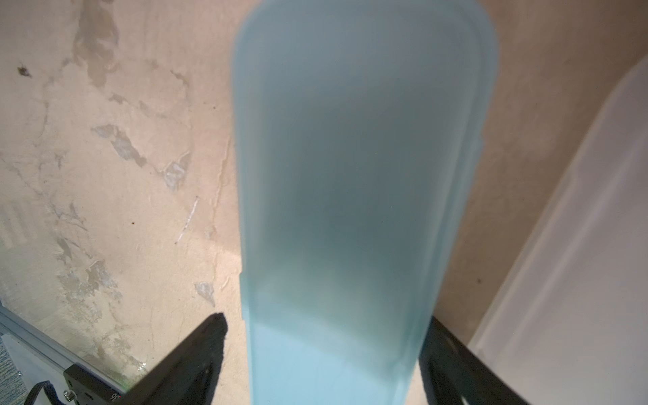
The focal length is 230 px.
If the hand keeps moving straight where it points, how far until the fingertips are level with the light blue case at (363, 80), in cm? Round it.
2 centimetres
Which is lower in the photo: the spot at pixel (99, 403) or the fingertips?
the spot at pixel (99, 403)
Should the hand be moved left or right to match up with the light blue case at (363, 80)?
right
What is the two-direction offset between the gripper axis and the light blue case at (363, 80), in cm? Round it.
right by 1 centimetre and up by 9 centimetres
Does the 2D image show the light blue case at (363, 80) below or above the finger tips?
above
